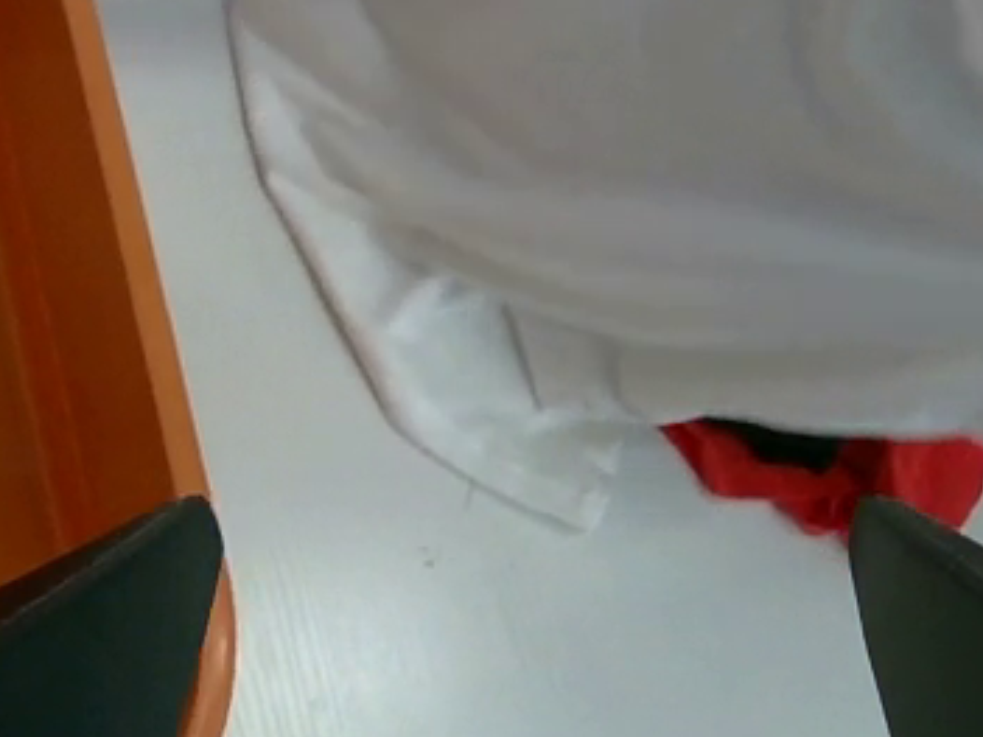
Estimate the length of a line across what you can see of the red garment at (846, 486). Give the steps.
Actual size ~ 14.6 cm
Endpoints: (701, 477), (980, 495)
Size in pixels = sqrt((980 - 701)**2 + (495 - 477)**2) = 280 px
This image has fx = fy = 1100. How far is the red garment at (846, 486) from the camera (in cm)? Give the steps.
Distance = focal length * actual size / size in pixels = 1100 * 14.6 / 280 = 57.4 cm
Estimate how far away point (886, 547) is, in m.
0.137
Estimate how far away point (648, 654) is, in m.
0.504
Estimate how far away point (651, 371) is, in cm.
46.8
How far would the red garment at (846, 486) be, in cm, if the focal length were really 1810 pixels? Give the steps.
Distance = focal length * actual size / size in pixels = 1810 * 14.6 / 280 = 94.4 cm
